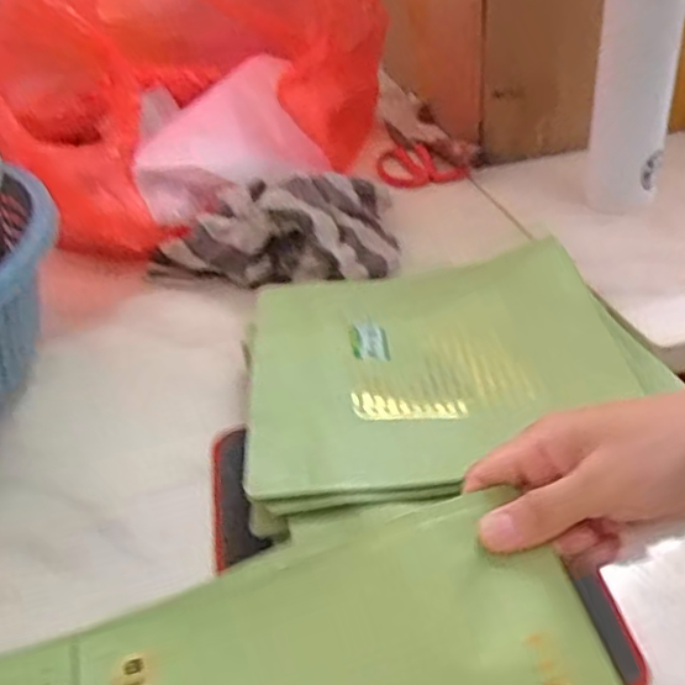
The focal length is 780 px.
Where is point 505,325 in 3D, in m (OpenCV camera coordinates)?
(0.116, -0.012, 0.540)

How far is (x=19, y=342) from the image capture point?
55.0 centimetres

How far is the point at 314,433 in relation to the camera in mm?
469

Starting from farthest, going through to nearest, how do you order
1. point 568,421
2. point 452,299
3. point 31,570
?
1. point 452,299
2. point 31,570
3. point 568,421

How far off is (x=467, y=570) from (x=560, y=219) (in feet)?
1.602

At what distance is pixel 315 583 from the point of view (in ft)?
1.081

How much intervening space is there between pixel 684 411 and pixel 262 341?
1.017 feet

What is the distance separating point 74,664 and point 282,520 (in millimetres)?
129

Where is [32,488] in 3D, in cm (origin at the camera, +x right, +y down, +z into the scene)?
(-19.5, 9.3, 51.9)

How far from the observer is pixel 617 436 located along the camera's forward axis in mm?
301

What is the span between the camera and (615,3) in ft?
2.092

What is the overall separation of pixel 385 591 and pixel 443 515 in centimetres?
4.0

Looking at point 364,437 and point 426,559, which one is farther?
point 364,437

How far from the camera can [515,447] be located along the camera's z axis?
13.32 inches

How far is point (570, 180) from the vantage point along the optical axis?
31.43 inches

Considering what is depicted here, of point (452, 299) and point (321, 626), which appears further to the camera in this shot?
point (452, 299)

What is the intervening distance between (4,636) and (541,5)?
68.1 cm

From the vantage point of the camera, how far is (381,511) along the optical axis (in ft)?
1.385

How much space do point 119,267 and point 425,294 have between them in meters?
0.307

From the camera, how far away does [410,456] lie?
17.61 inches

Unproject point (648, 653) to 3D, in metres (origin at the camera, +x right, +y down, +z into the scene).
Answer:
(0.152, 0.155, 0.370)

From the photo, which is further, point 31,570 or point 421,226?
point 421,226

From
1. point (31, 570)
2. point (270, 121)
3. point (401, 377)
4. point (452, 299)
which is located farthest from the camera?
point (270, 121)
